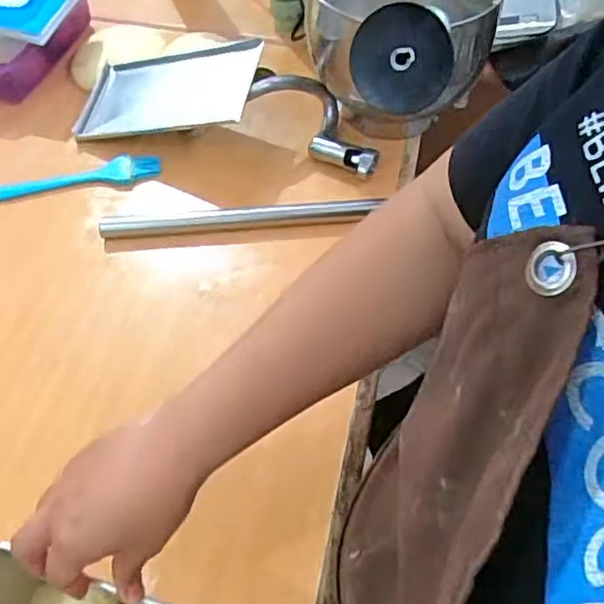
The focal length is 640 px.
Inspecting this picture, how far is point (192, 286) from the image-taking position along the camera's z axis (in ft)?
2.315

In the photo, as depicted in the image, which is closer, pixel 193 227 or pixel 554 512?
pixel 554 512

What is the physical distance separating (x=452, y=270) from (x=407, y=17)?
1.043 feet

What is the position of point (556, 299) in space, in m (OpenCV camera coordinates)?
(0.089, -0.002, 0.227)

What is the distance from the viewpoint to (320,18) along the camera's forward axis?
74.4 cm

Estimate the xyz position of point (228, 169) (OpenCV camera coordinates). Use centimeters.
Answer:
(-9.2, -16.6, 77.8)

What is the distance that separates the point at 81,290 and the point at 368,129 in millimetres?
406

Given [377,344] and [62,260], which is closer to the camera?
[377,344]

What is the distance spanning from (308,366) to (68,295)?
1.327 ft

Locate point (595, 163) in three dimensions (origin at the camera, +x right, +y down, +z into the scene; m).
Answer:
(0.106, -0.050, 0.228)

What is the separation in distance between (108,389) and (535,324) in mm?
503

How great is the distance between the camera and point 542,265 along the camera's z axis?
235 millimetres

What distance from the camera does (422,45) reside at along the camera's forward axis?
57.9 cm

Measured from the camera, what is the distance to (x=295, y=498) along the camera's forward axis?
25.33 inches

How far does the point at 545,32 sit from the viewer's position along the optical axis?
827 millimetres

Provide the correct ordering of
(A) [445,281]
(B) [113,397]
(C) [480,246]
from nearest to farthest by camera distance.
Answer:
1. (C) [480,246]
2. (A) [445,281]
3. (B) [113,397]

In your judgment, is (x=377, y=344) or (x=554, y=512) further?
(x=377, y=344)

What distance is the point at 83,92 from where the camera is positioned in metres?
0.871

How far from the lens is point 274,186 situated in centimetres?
78.6

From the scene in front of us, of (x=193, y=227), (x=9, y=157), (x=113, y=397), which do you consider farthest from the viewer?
(x=9, y=157)

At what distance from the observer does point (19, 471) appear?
614 mm

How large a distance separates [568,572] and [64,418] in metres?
0.527

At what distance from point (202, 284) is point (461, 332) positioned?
474 millimetres
